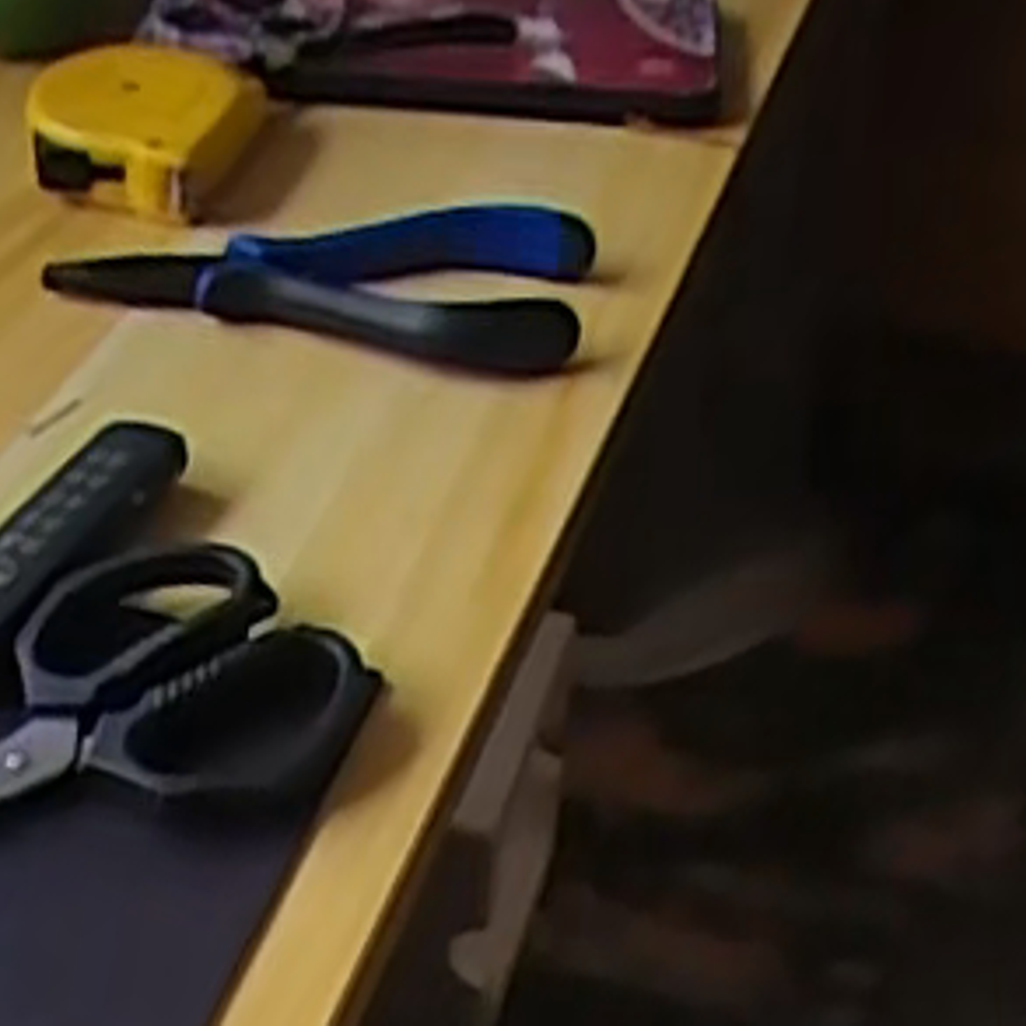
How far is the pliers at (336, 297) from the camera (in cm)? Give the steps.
Edges: (42, 270), (580, 324)
Actual size parallel to the image plane ≈ 12.7 cm
Size in pixels = sqrt((580 - 42)^2 + (324 - 270)^2) = 541 px
Focal length ≈ 1960 px
Depth = focal length * actual size / size in pixels = 1960 * 12.7 / 541 = 46.0 cm
